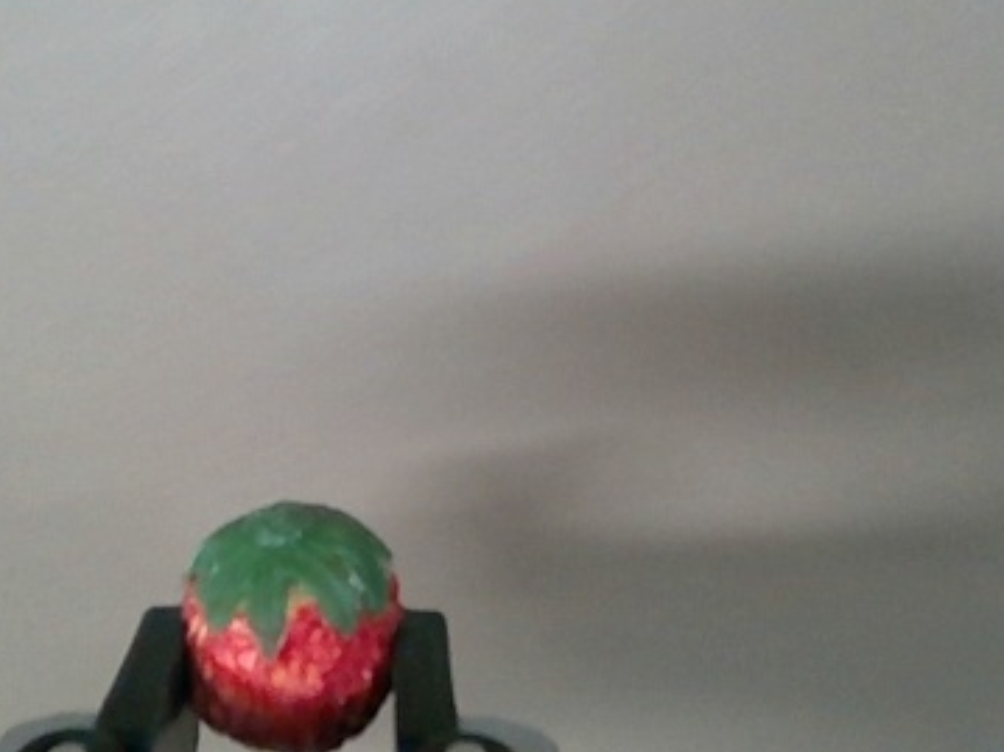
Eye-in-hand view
The real width of the red strawberry at pixel (292, 591) is roughly 0.03 m.
Measured from the camera, the red strawberry at pixel (292, 591) is 0.14 m away.
